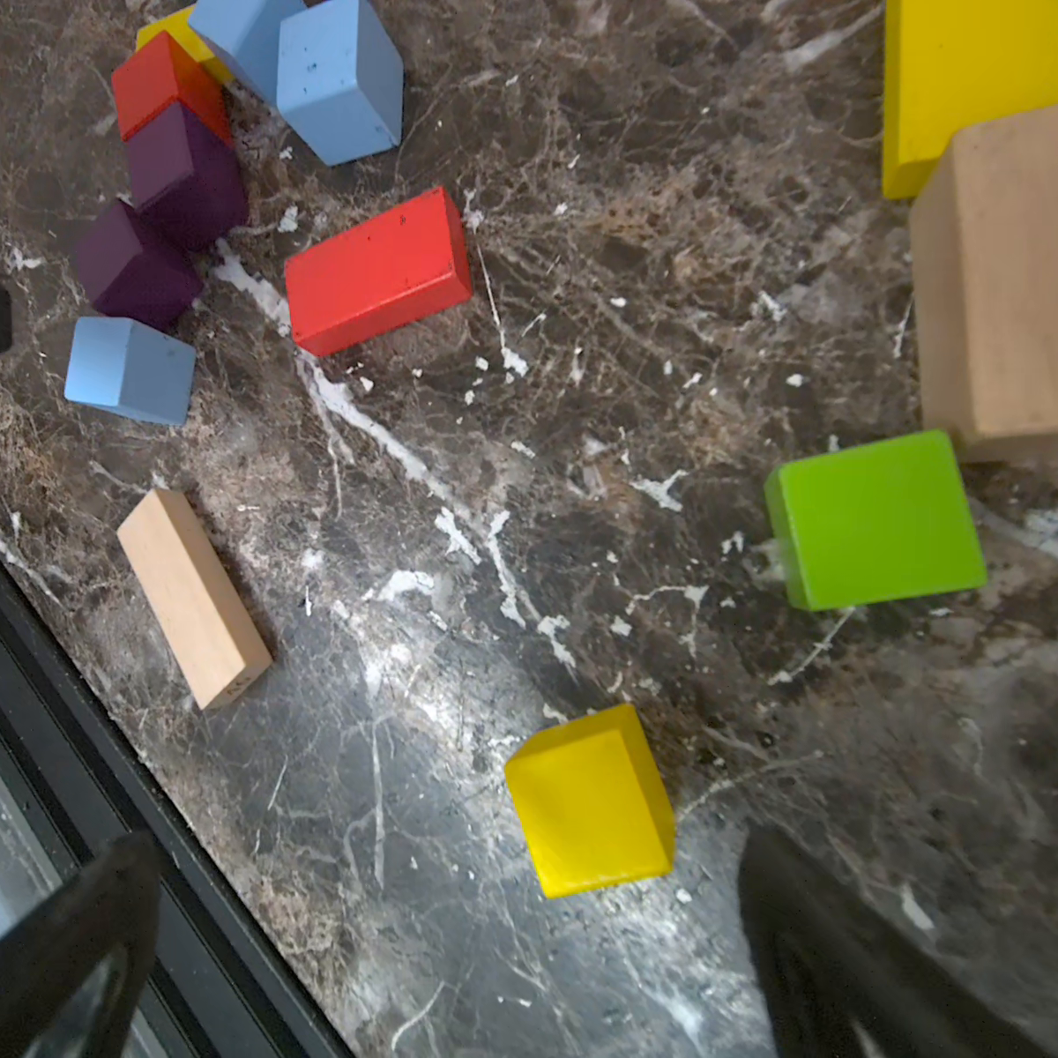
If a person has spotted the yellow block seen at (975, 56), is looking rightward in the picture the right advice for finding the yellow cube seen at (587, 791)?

no

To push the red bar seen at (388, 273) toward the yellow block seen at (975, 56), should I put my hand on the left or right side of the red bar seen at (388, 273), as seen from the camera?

left

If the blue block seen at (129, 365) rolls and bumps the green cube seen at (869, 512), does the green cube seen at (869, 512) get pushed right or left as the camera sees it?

right

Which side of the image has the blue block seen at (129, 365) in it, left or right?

left

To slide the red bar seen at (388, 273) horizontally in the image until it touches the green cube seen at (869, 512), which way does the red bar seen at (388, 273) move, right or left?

right

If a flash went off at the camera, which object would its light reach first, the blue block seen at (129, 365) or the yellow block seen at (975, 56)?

the yellow block

